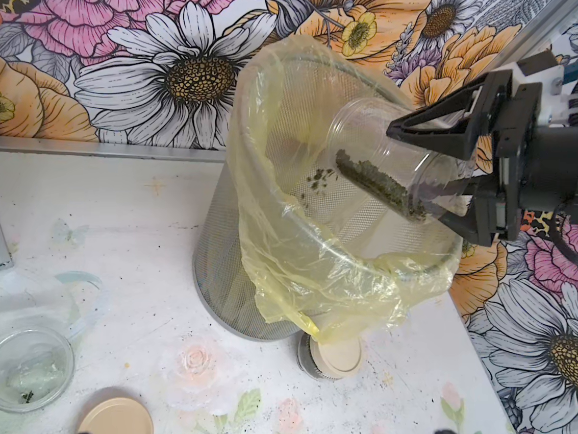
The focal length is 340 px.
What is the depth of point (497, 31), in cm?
62.0
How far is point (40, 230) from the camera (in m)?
0.453
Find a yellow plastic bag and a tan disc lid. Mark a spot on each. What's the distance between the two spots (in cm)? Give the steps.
Yellow plastic bag: pixel (307, 229), depth: about 25.9 cm
Tan disc lid: pixel (117, 423), depth: about 38.4 cm
Gap across the image: about 27.7 cm
Depth gap = 38.4 - 25.9 = 12.5 cm
Distance = sqrt(gap across the image^2 + depth gap^2) = sqrt(27.7^2 + 12.5^2) = 30.4 cm
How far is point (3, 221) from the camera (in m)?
0.440
